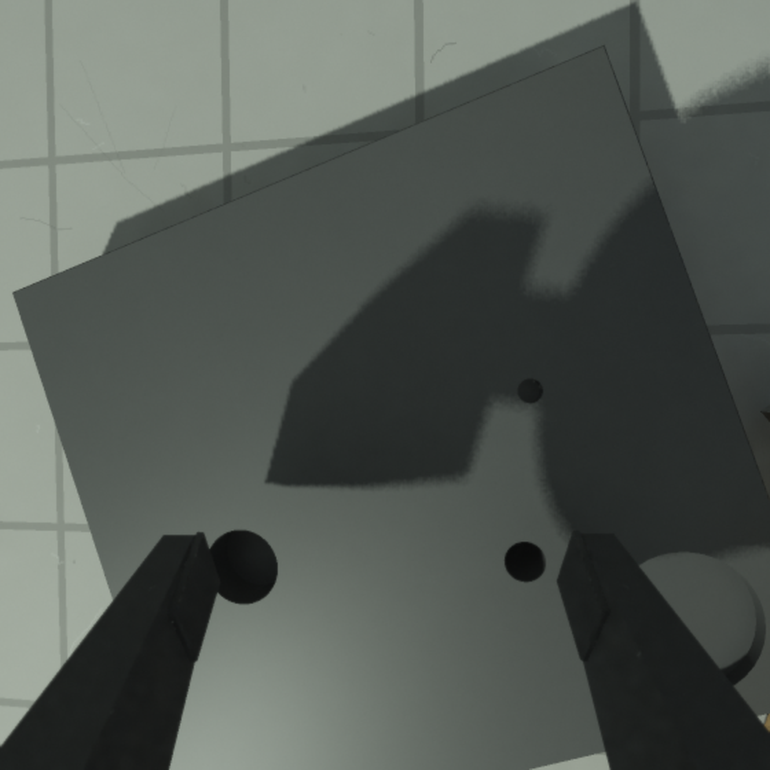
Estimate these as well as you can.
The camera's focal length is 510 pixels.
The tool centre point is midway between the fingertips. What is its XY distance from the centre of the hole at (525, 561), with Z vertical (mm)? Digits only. 29
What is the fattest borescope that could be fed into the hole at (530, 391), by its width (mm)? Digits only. 5
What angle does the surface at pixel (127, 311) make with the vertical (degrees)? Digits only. 90
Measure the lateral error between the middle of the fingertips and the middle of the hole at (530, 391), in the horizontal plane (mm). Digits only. 43
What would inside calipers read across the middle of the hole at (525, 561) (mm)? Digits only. 9
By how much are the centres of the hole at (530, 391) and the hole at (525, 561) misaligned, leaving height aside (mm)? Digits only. 37
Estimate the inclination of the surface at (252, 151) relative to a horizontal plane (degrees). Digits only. 0
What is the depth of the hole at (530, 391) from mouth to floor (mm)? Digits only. 4
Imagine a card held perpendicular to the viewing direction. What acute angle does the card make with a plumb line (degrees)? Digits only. 82
